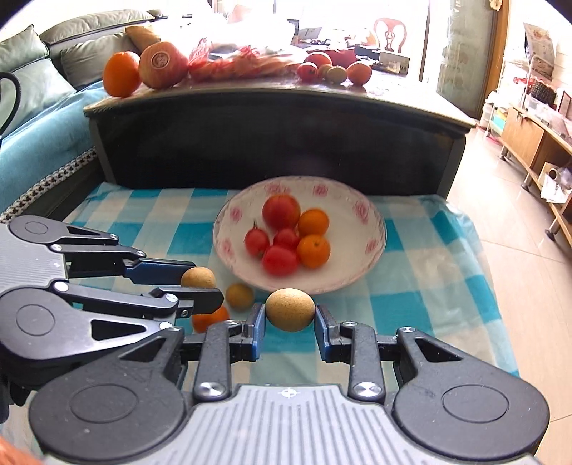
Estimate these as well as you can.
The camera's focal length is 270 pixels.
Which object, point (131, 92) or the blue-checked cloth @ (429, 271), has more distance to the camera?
point (131, 92)
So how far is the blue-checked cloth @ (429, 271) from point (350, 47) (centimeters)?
around 72.8 cm
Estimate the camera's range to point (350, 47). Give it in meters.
around 0.619 m
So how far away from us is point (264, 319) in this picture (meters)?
around 0.125 m
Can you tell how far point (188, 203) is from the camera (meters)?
around 0.361 m
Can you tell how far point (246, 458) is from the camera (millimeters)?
around 37 mm
